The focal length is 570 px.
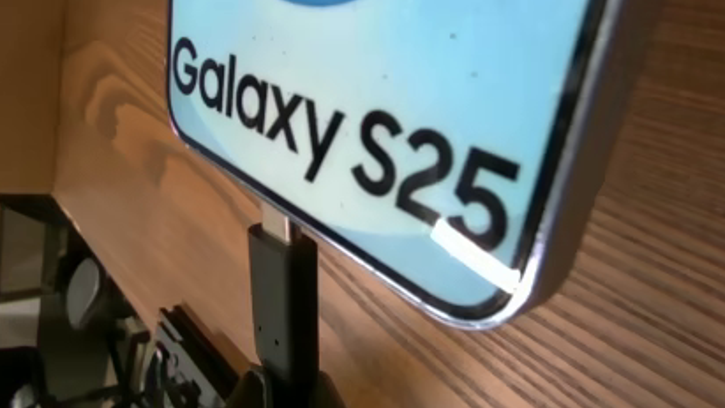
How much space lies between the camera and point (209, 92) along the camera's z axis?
3.22 inches

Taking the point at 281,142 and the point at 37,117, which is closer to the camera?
the point at 281,142

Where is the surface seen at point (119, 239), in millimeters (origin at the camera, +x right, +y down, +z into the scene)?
(-261, 38, 587)

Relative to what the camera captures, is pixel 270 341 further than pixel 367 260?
Yes

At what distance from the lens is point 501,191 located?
49 mm

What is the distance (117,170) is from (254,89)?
1.837 ft

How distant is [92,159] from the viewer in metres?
0.63

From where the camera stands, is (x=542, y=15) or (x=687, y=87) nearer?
(x=542, y=15)

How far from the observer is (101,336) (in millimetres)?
2308

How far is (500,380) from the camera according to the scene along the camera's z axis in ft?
0.87

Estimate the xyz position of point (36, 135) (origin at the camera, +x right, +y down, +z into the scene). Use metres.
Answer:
(-0.438, -0.092, 0.715)

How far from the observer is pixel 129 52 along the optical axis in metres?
0.54

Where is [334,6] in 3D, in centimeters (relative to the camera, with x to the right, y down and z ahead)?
(-0.3, -2.1, 6.1)

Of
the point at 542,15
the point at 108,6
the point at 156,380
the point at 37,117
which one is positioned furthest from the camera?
the point at 37,117

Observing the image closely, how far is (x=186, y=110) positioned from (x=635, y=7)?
0.07 meters

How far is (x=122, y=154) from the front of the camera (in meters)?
0.57

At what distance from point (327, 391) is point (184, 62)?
0.05 m

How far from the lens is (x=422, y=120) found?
0.178 feet

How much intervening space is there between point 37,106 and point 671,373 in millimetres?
745

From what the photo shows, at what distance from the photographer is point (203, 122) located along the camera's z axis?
8.4 centimetres

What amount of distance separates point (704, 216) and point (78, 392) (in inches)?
103.42

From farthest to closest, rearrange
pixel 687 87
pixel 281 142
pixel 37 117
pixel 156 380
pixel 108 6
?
pixel 37 117
pixel 108 6
pixel 156 380
pixel 687 87
pixel 281 142

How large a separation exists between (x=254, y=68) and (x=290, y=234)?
2.4cm
